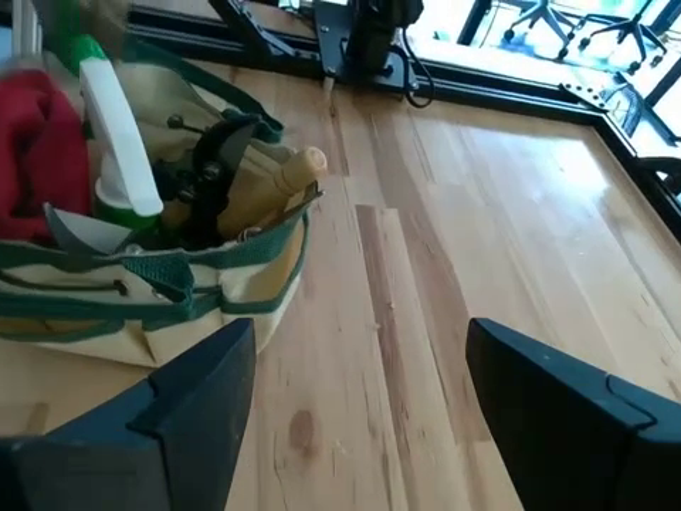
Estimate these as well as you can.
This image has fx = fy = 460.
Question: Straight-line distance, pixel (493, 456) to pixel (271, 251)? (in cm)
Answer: 22.4

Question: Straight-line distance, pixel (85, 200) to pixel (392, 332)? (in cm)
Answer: 24.6

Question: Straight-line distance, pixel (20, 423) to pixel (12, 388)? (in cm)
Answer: 2.4

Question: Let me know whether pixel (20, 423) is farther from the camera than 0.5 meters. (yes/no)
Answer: No.

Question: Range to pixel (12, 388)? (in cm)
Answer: 27.3

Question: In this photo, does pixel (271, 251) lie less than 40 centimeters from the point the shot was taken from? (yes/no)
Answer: Yes.

